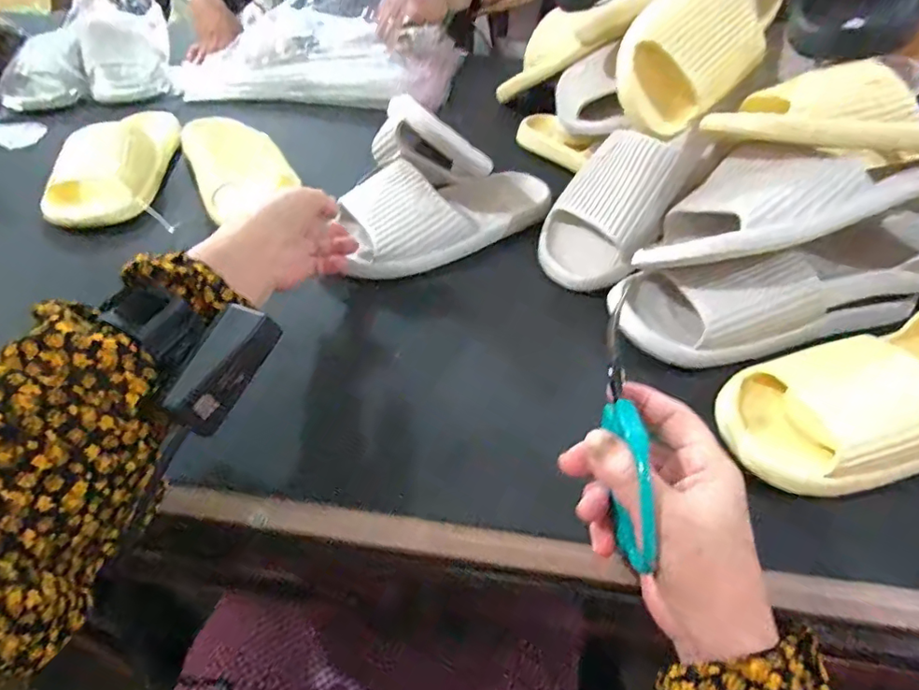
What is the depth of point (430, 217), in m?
0.502
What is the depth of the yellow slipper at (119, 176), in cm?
59.9
